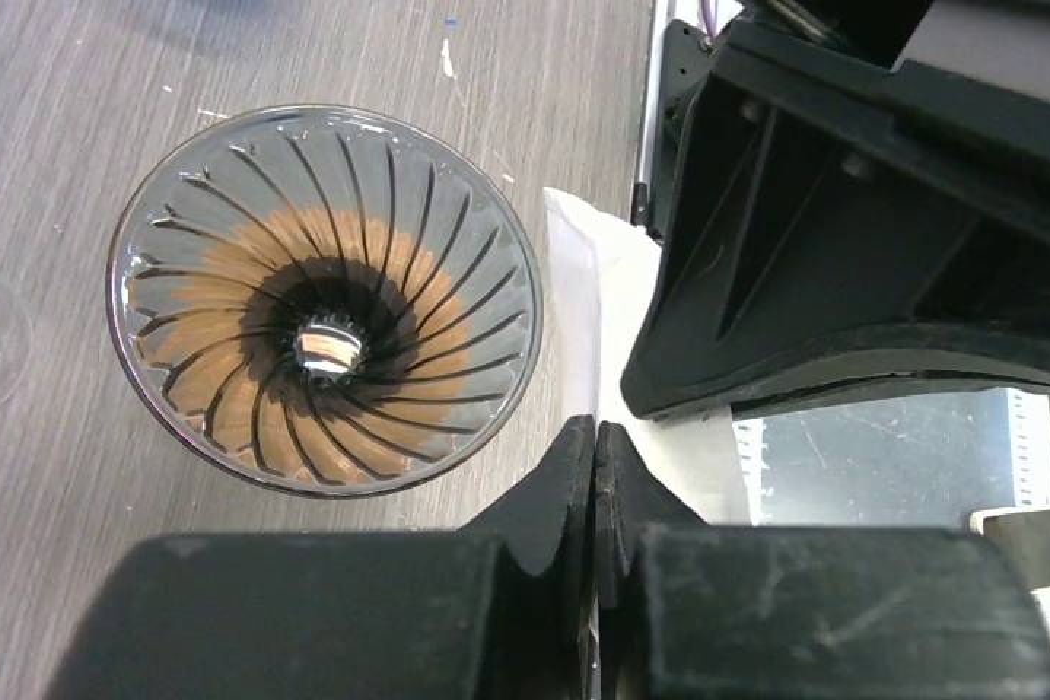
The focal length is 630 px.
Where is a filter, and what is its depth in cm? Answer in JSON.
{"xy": [325, 290], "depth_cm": 22.5}
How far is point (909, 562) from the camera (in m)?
0.03
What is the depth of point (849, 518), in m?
0.51
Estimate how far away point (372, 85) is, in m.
0.39
